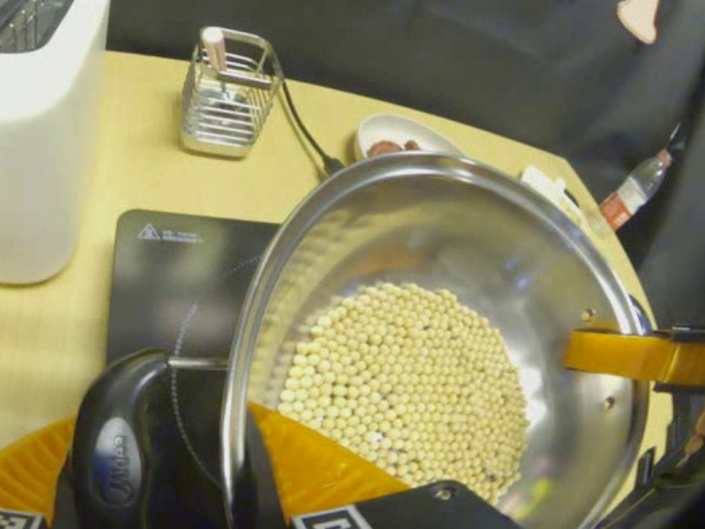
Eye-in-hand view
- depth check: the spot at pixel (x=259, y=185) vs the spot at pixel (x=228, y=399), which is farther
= spot at pixel (x=259, y=185)
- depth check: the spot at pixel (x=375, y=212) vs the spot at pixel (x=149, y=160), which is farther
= spot at pixel (x=149, y=160)
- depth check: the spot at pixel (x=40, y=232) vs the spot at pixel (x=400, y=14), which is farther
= spot at pixel (x=400, y=14)
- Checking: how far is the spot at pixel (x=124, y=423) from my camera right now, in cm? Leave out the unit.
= 9.4
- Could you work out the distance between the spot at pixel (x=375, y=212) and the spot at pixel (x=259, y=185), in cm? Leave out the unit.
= 21.3
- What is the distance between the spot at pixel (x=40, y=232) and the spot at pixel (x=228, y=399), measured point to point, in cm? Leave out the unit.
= 16.9
